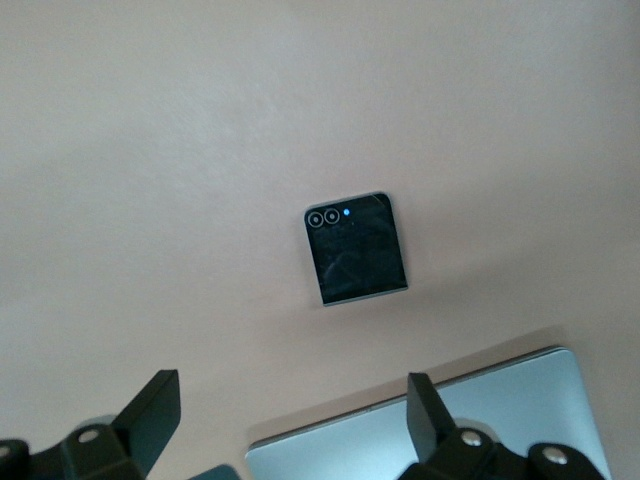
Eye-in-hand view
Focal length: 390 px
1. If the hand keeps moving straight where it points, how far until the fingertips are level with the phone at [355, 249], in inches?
6.1 in.
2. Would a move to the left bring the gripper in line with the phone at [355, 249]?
Nope.
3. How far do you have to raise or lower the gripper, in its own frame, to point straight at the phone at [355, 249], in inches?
Up 1.4 in.
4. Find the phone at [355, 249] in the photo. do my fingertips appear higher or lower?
Lower.
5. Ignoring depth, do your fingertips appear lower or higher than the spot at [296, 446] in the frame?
Higher.
